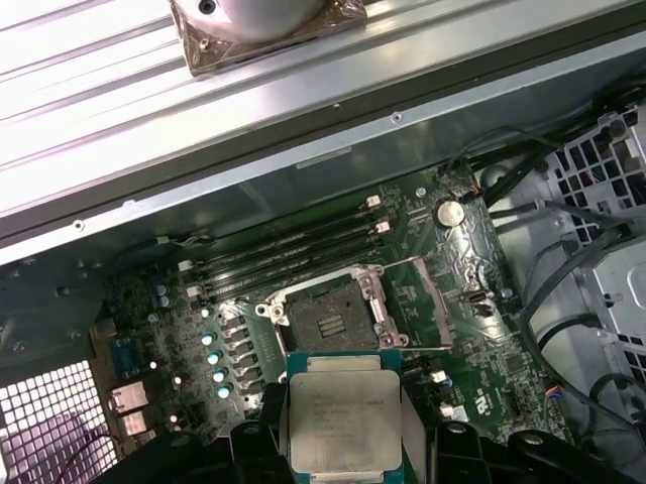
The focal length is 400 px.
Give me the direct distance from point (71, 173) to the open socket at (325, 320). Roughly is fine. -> Approximately 25 cm.
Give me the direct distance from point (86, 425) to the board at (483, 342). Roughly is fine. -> Approximately 28 cm.
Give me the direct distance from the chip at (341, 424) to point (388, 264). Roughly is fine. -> Approximately 17 cm.
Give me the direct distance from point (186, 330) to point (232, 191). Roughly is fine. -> Approximately 14 cm.
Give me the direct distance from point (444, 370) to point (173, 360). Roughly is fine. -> Approximately 20 cm.
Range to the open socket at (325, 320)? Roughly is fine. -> The camera is 30 cm from the open socket at (325, 320).
